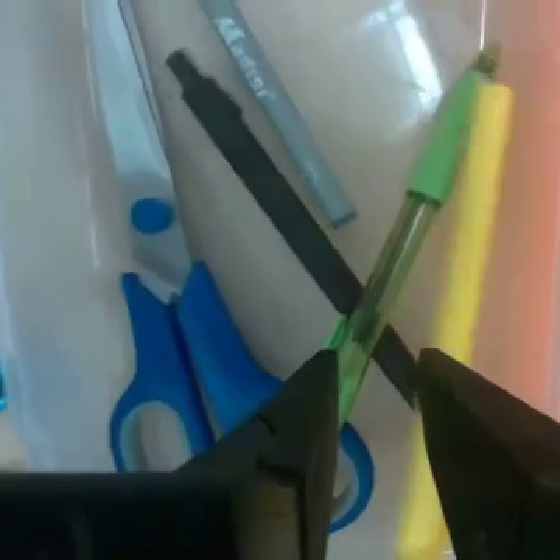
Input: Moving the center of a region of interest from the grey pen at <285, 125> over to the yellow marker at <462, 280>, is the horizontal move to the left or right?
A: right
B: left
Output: A
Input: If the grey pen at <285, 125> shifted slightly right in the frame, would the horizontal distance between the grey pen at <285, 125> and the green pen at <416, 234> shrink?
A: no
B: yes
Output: B
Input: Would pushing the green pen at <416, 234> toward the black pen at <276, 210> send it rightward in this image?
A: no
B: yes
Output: A
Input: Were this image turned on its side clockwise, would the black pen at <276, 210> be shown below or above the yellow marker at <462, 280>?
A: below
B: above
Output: B
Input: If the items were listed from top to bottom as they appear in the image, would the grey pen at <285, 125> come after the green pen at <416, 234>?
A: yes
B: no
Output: B
